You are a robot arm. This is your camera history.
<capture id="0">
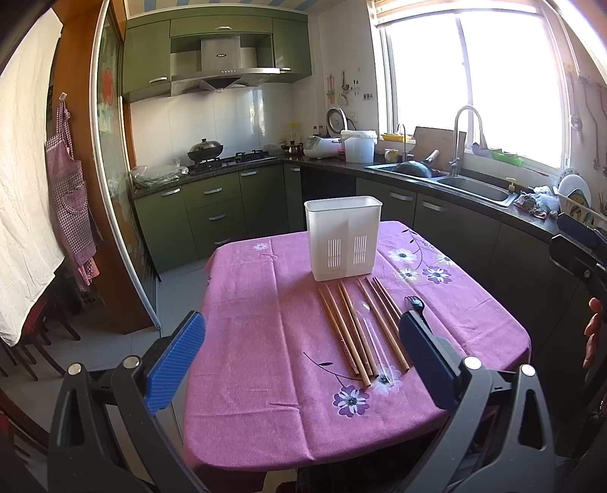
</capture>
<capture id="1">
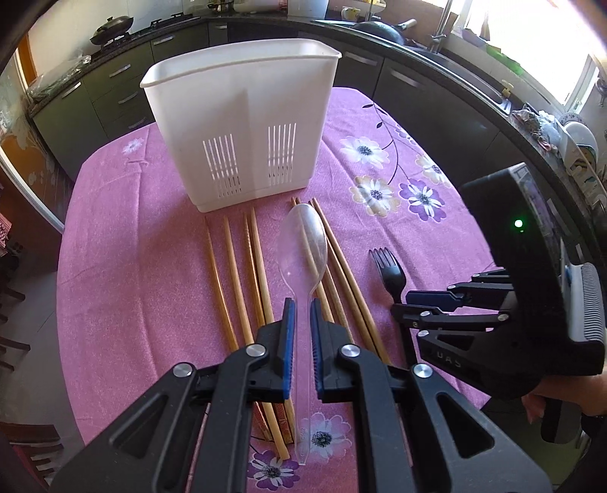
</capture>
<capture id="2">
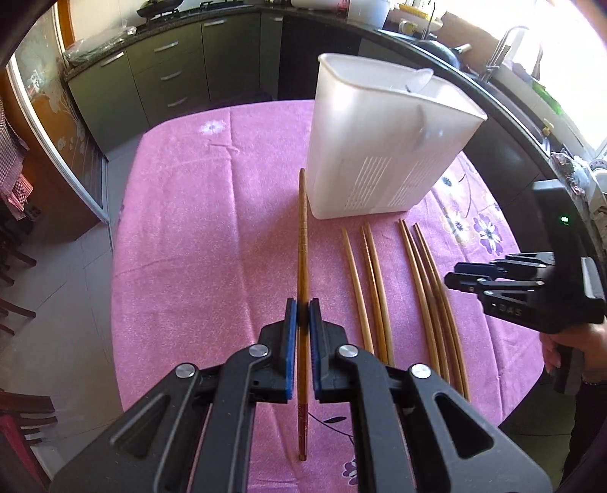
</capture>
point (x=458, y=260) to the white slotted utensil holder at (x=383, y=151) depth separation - 8.9 centimeters.
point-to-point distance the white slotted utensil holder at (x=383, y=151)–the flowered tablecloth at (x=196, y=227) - 19.8 centimeters.
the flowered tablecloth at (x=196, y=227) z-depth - 23.5 centimeters.
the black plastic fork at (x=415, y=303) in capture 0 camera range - 38.8 centimeters.
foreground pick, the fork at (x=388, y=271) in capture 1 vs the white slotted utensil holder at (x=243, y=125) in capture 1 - The white slotted utensil holder.
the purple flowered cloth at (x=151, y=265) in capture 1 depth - 20.9 centimeters.
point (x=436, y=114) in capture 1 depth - 51.8 centimeters.
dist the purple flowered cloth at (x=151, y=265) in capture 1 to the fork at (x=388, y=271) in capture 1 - 24.3 centimeters.
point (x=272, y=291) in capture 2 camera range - 21.5 centimeters.
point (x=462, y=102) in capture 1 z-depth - 42.7 centimeters.
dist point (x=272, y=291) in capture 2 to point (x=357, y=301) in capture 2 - 8.0 centimeters.
